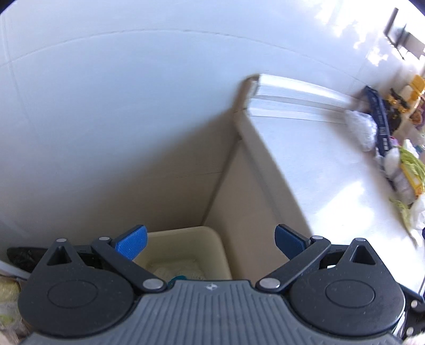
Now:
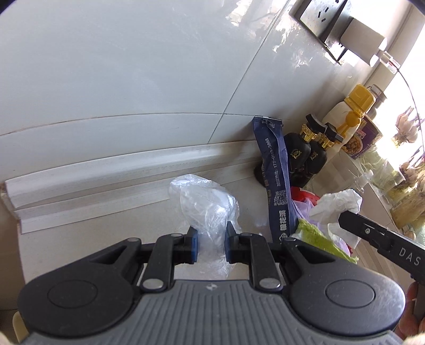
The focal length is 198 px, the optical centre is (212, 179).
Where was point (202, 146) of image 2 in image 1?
[343, 94]
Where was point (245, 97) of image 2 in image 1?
[364, 72]
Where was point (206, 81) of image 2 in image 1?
[354, 59]
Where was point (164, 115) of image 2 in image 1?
[338, 71]
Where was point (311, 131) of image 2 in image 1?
[393, 98]
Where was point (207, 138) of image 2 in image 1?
[346, 91]
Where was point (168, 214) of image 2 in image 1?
[331, 128]
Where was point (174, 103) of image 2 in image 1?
[343, 66]
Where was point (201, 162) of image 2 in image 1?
[343, 104]
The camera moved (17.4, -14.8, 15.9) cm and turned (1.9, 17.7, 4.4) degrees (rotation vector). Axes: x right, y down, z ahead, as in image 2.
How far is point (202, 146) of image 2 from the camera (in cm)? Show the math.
In image 1: (343, 94)
Lens distortion: too large to triangulate
Estimated depth ≈ 25.2 cm
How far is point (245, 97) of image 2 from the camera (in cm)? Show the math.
In image 1: (364, 72)
Lens distortion: too large to triangulate
Estimated depth ≈ 22.1 cm
